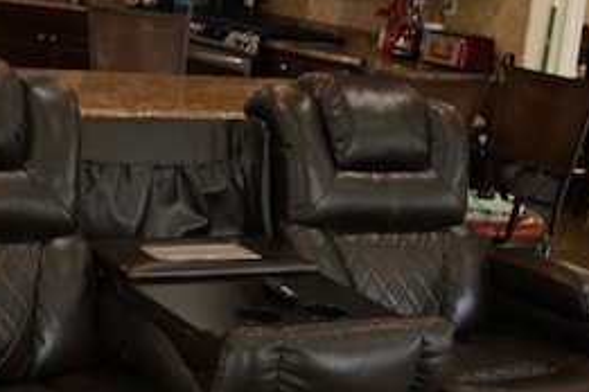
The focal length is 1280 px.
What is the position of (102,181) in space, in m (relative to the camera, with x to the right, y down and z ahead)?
(-0.51, -0.04, 3.36)

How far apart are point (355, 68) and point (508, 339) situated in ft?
11.4

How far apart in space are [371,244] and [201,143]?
0.54 metres

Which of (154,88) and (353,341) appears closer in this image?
(353,341)

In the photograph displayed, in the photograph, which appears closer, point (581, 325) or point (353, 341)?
point (353, 341)

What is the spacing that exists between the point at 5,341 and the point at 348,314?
78cm

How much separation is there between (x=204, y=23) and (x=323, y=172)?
479 centimetres

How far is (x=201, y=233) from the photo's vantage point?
11.4 feet

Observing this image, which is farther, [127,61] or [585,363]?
[127,61]

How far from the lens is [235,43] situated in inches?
301

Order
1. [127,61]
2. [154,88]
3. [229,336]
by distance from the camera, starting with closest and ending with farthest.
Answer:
1. [229,336]
2. [154,88]
3. [127,61]

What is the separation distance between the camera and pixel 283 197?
11.3 ft

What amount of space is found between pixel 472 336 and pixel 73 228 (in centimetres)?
124

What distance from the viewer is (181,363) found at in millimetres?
2706

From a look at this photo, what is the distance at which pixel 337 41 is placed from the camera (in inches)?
306

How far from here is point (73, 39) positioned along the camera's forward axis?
8.25 m

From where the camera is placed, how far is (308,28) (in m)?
8.13

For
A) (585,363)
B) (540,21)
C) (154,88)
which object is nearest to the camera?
(585,363)

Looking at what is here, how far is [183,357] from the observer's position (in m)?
2.70

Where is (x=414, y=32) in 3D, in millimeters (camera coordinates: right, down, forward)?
(664, -914, 7180)

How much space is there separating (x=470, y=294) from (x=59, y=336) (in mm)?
1271

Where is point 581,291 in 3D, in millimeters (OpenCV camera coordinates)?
(765, 255, 3526)

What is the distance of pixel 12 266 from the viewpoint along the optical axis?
2.95 m
